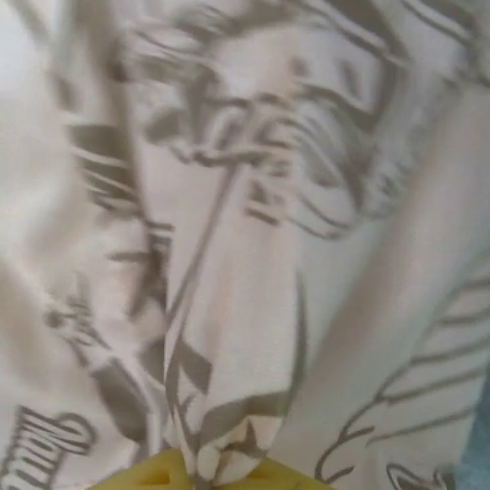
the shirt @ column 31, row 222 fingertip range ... 0.061 m
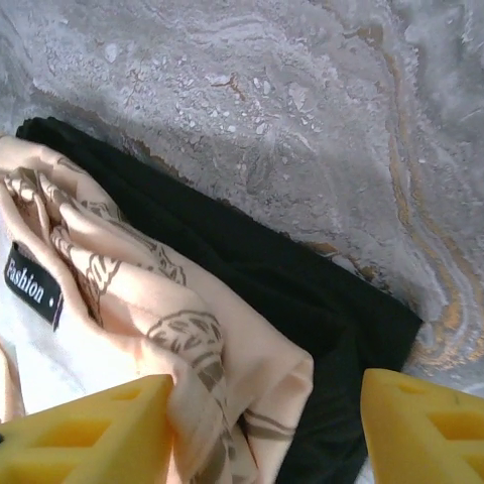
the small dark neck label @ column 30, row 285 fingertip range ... 0.109 m
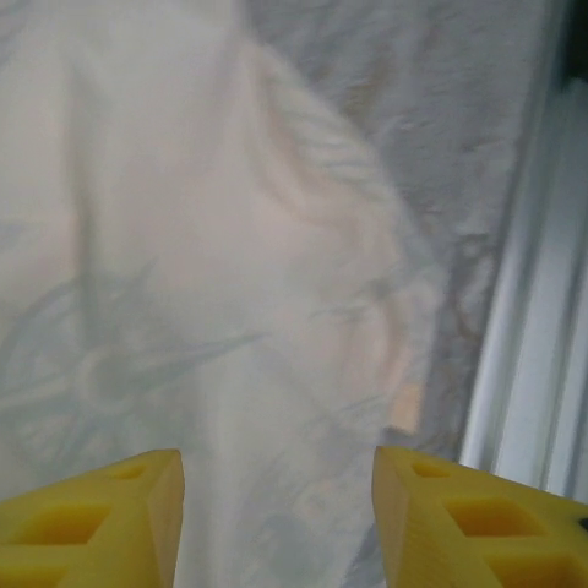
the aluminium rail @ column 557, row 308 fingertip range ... 0.193 m
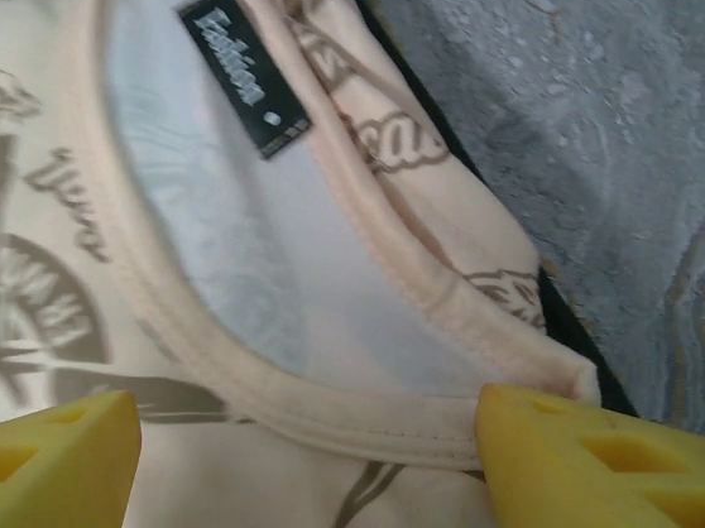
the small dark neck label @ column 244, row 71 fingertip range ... 0.081 m
